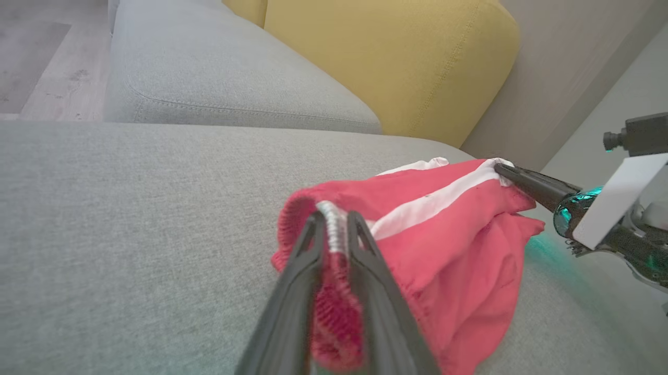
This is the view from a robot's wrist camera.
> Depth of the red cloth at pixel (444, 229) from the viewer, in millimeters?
160 mm.
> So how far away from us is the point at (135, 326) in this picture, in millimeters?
100 mm.
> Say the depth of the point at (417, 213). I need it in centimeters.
17.6 cm.
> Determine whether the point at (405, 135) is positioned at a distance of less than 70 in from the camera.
Yep.
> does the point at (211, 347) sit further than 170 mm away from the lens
Nope.
